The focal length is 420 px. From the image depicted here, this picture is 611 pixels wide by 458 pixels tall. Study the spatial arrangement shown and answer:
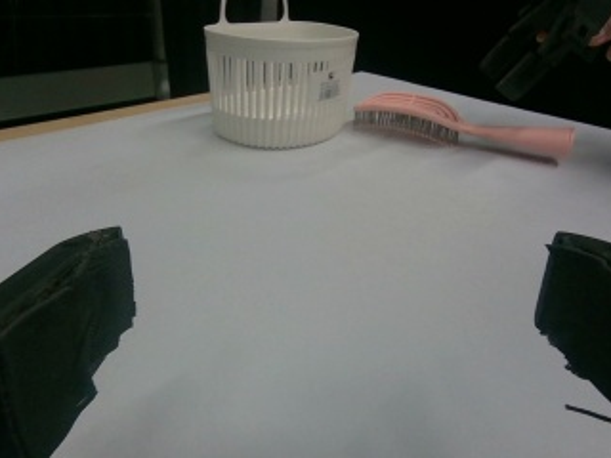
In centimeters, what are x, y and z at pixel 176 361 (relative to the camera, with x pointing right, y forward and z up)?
(-5.9, 18.7, -6.1)

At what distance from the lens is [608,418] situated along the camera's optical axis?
18.1 cm

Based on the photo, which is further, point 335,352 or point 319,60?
point 319,60

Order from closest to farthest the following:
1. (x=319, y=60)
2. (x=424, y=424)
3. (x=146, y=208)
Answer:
(x=424, y=424) < (x=146, y=208) < (x=319, y=60)

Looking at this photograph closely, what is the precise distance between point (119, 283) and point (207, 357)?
0.122 m

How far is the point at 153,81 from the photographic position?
1864mm

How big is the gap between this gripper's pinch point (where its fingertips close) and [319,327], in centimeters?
10.8

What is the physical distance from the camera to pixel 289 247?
271mm

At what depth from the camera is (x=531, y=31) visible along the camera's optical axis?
412mm

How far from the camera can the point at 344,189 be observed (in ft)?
1.142

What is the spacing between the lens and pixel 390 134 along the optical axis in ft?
1.554

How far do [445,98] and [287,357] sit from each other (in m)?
0.545

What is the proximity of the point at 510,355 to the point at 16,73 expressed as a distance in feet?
6.197

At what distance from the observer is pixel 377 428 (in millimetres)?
168

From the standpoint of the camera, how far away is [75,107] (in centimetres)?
168.7

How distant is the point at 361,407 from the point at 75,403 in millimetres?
133

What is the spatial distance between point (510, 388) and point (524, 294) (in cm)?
7.6

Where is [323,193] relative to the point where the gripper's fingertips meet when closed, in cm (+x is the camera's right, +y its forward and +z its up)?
(0.8, 22.5, 3.6)

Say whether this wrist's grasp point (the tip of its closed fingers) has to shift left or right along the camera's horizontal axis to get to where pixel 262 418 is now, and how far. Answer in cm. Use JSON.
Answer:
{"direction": "left", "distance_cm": 2.4}

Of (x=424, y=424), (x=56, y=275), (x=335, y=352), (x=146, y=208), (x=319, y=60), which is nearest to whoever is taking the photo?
(x=56, y=275)

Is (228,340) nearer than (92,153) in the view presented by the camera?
Yes

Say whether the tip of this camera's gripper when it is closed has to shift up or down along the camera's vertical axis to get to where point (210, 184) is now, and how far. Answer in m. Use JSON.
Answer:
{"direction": "up", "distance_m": 0.045}

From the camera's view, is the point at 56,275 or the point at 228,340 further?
the point at 228,340

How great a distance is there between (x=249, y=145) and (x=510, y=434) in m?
0.323

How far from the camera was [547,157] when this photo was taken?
1.464 feet

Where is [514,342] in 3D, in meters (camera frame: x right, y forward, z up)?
(0.107, 0.214, -0.058)

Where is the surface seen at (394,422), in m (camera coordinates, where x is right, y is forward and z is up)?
(0.036, 0.171, -0.080)
